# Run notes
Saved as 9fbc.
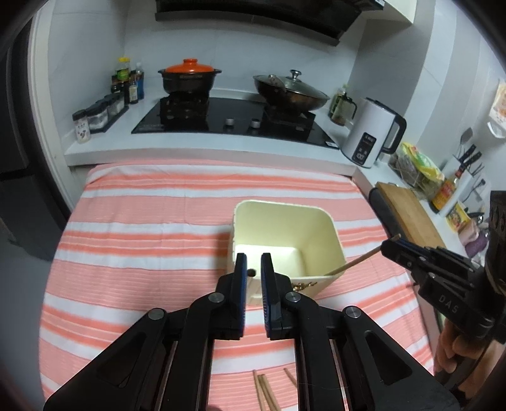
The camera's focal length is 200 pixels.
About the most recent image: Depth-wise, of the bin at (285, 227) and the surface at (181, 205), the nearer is the bin at (285, 227).
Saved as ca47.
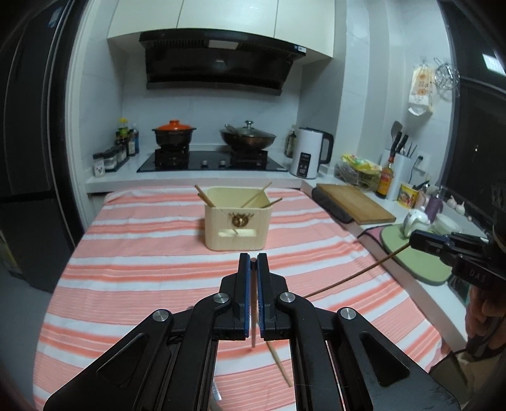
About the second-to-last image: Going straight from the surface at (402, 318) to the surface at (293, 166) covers 53 cm.
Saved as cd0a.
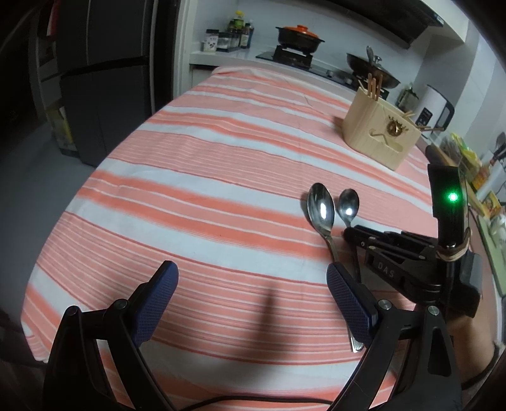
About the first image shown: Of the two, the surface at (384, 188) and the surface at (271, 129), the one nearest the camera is the surface at (384, 188).
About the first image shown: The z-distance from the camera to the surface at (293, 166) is 58 cm.
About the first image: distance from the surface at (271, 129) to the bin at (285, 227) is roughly 46 cm
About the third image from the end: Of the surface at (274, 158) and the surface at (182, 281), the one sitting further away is the surface at (274, 158).
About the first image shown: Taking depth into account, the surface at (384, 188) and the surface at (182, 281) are 61 cm apart.
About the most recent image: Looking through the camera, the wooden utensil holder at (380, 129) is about 32 cm away.
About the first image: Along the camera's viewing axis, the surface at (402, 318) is 30 cm out.
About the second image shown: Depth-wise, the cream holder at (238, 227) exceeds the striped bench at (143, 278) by 10 cm.
